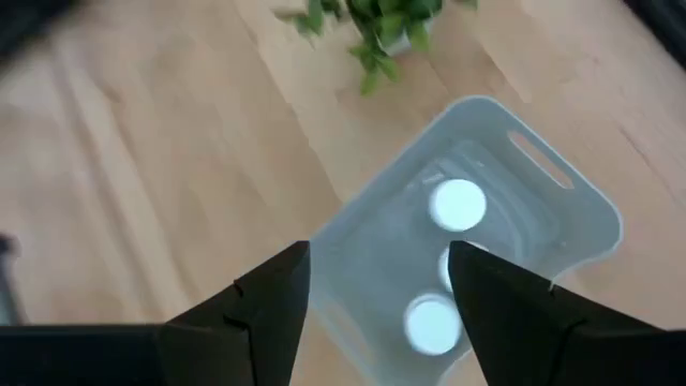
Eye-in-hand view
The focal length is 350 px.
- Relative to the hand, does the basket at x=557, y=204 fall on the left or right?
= right
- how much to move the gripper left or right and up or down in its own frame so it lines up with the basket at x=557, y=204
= 15.6 cm right, 4.6 cm down
